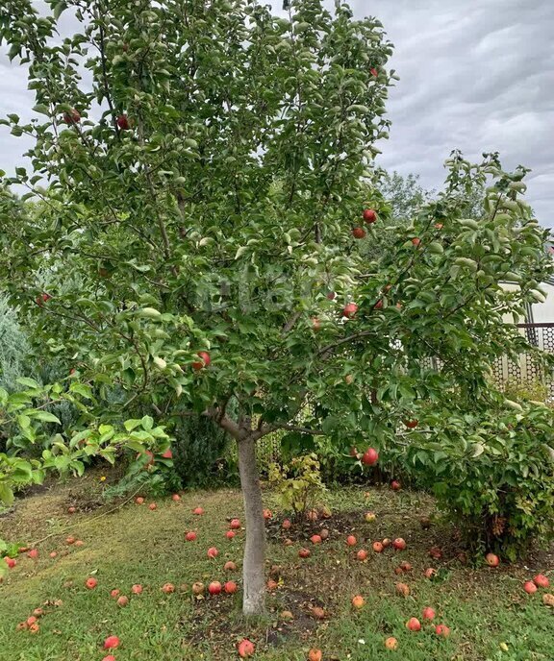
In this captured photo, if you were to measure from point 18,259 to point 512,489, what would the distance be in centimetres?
295

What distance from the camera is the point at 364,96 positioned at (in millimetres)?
2471

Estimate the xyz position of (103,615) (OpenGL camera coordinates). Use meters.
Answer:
(-0.99, -1.63, -2.93)

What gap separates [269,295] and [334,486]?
3.38m

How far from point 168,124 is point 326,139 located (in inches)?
29.8

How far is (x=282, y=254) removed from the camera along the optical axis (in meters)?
1.95

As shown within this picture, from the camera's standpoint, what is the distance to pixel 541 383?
509 centimetres

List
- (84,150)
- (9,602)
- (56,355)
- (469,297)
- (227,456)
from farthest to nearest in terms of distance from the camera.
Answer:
1. (227,456)
2. (9,602)
3. (56,355)
4. (84,150)
5. (469,297)

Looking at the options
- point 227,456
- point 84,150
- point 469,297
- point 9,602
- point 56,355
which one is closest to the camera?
point 469,297

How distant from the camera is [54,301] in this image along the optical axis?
91.5 inches

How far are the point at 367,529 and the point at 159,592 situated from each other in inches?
63.0

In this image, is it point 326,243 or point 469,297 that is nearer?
point 469,297

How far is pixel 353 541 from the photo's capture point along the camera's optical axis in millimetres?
3539

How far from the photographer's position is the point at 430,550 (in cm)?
342

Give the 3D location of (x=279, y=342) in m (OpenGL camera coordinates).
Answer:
(0.01, -0.05, -2.33)

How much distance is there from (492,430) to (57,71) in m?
2.56

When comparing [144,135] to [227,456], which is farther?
[227,456]

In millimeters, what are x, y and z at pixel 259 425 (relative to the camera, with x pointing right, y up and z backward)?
(-95, -506, -2736)

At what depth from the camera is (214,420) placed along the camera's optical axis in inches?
105

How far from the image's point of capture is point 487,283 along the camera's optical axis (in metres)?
1.67

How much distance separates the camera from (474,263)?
5.23ft

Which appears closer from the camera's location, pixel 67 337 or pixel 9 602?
pixel 67 337

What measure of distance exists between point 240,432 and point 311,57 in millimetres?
1877
